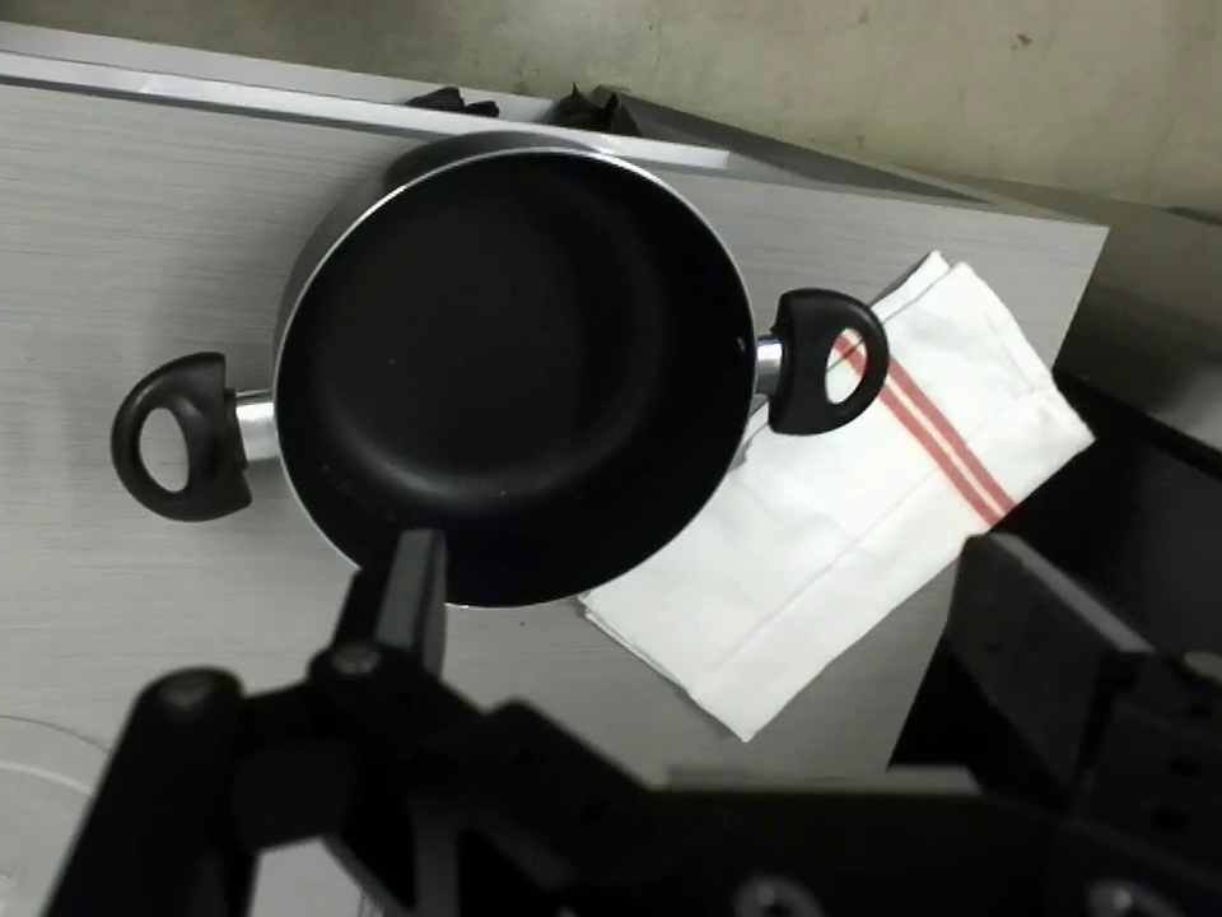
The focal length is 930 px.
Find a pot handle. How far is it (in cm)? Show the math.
Position in the image: (182, 390)
Edge pixels: (162, 366), (189, 520)
Span in pixels = √((189 - 162)² + (520 - 366)²) = 156 px
Physical span ≈ 7.2 cm
Distance from the camera = focal length × physical span / span in pixels = 930 × 7.2 / 156 = 42.9 cm
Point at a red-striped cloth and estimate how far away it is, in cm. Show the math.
Position in the image: (844, 511)
Edge pixels: (655, 666), (1022, 338)
Span in pixels = √((1022 - 655)² + (666 - 338)²) = 492 px
Physical span ≈ 32.6 cm
Distance from the camera = focal length × physical span / span in pixels = 930 × 32.6 / 492 = 61.6 cm
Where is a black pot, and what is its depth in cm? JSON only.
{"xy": [527, 364], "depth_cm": 54.3}
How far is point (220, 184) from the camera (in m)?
0.476
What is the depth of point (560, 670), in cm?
64.4
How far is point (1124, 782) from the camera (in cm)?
8.9
